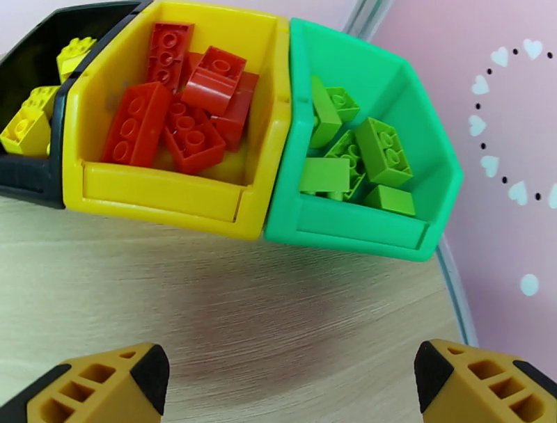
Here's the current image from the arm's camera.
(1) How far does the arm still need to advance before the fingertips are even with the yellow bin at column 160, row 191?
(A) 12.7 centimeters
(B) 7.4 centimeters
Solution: (B)
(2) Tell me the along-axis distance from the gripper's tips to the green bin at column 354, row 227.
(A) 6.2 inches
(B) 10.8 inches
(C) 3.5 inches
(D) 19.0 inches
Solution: (C)
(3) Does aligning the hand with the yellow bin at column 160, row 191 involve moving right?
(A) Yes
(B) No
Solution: (B)
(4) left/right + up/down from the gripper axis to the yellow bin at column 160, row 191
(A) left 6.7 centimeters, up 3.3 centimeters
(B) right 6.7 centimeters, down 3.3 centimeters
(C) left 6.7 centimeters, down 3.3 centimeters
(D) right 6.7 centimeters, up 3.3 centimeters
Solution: (A)
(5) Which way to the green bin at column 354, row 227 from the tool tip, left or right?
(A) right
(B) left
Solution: (A)
